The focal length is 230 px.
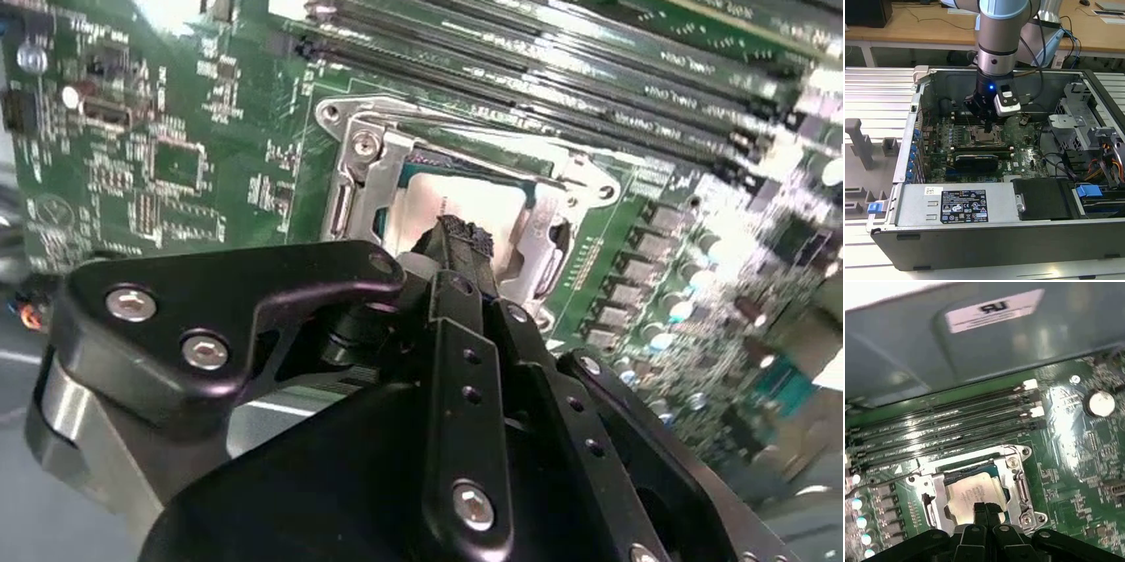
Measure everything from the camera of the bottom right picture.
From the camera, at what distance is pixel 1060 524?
7.45 inches

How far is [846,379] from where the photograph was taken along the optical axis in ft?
0.364

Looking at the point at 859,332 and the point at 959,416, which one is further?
the point at 959,416

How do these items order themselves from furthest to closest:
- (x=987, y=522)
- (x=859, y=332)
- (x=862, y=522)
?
(x=862, y=522), (x=987, y=522), (x=859, y=332)

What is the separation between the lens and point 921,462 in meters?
0.183

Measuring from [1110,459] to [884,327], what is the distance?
19.0cm

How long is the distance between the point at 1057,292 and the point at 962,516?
159 millimetres

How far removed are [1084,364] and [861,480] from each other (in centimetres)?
20.3

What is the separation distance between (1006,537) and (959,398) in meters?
0.110

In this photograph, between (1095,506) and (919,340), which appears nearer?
(919,340)

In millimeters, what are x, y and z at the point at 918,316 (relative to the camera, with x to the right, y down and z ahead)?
(-19, -31, 66)

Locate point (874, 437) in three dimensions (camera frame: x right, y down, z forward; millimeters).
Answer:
(-89, 12, 180)

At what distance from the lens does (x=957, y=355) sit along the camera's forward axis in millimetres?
112

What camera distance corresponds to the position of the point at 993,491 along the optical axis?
0.179m

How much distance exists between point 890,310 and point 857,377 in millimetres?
64

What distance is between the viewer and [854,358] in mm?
87

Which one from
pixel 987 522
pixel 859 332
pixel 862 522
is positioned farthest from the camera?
pixel 862 522

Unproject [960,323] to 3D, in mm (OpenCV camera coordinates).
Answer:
(-8, -33, 78)

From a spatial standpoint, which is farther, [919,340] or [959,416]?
[959,416]

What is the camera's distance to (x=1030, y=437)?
0.188 meters

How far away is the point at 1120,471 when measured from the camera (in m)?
0.192

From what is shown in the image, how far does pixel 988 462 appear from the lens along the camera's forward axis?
7.21 inches

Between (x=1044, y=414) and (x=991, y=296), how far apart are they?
13.4 cm
